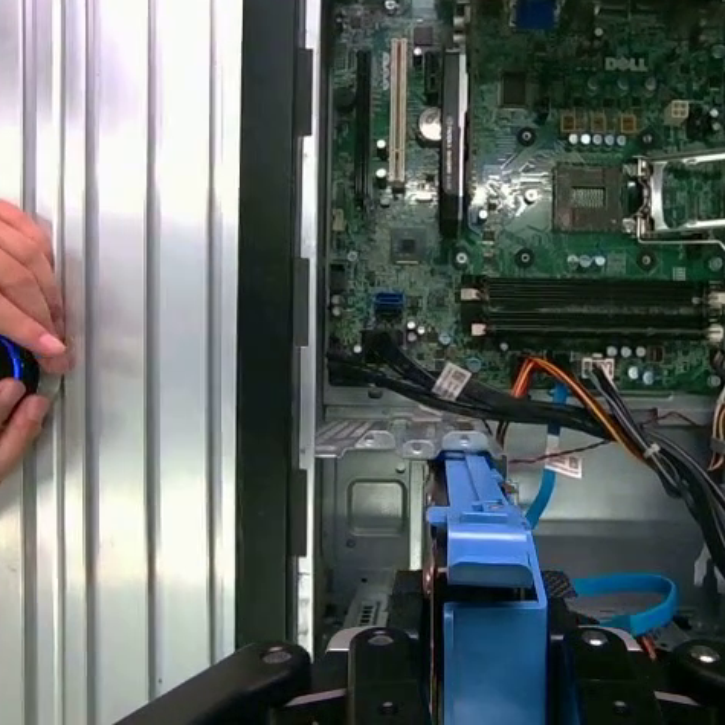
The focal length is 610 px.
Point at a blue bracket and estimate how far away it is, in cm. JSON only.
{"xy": [496, 637], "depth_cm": 12.2}
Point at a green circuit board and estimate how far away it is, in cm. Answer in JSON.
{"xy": [591, 83], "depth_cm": 36.5}
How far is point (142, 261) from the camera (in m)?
0.389
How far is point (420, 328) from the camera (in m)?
0.362
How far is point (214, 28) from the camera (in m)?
0.388
